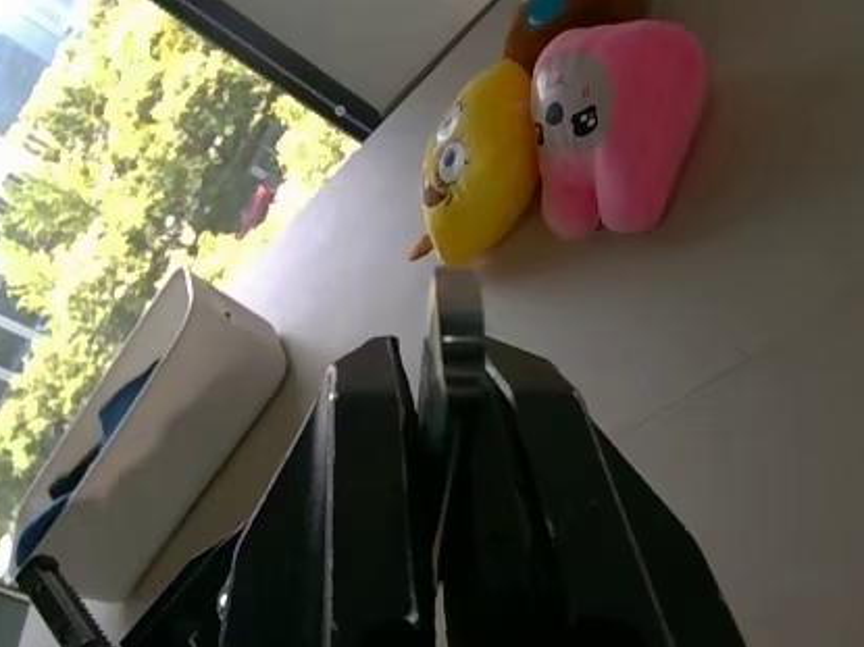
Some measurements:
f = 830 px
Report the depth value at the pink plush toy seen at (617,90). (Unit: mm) 335 mm
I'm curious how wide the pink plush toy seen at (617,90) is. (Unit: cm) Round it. 7 cm
